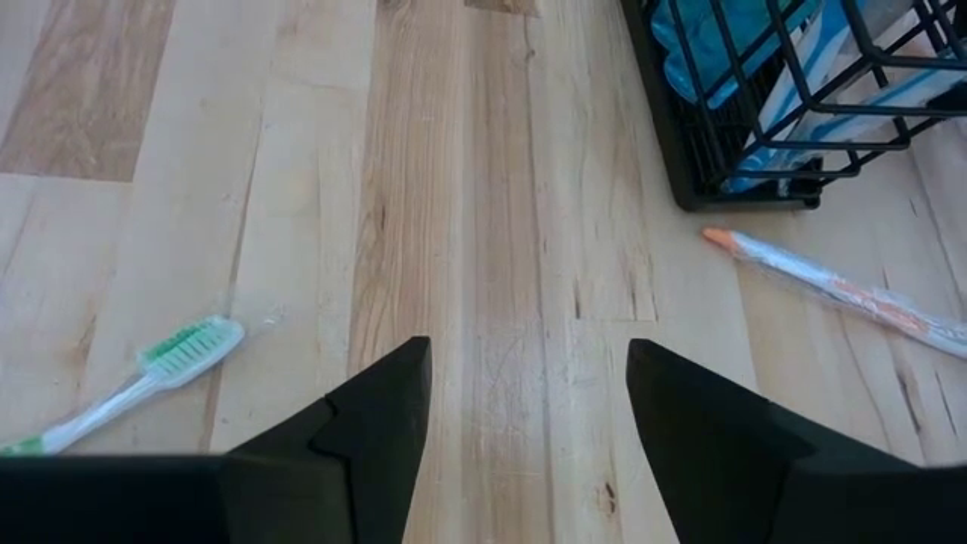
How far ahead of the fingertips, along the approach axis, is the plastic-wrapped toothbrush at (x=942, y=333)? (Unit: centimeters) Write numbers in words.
twelve centimetres
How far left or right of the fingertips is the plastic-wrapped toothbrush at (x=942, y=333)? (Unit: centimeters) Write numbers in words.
twenty-two centimetres to the right
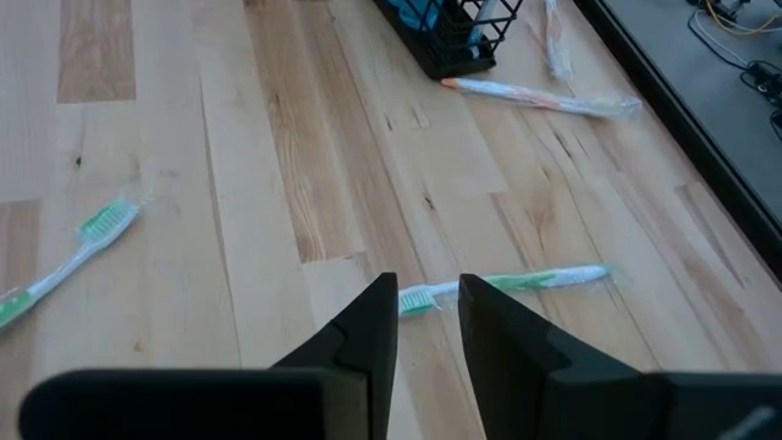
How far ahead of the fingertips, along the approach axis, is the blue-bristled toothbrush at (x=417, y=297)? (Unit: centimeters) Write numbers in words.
twelve centimetres
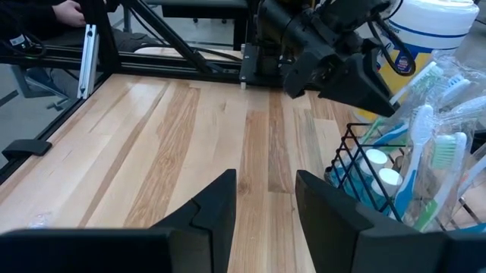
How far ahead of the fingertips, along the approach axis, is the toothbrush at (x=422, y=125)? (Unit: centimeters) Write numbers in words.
nine centimetres
